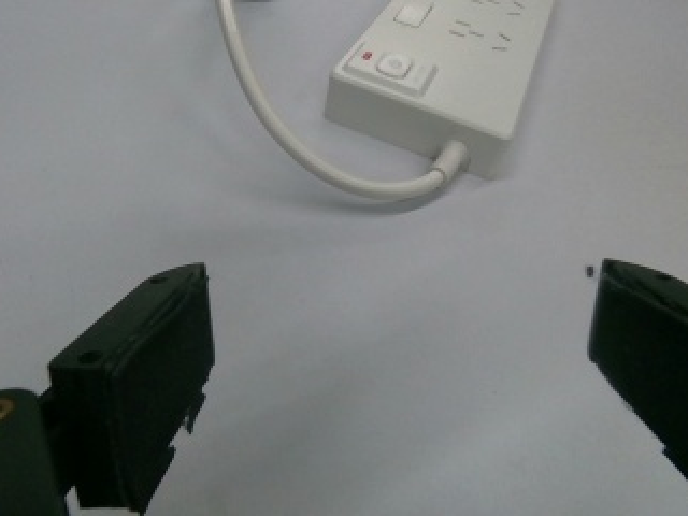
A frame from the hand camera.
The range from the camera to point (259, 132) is 0.216 m.
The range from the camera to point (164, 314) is 0.077 m.
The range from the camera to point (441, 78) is 0.216 m.
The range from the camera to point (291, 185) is 0.199 m.
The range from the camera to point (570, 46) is 0.302 m.
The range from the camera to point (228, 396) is 0.144 m.
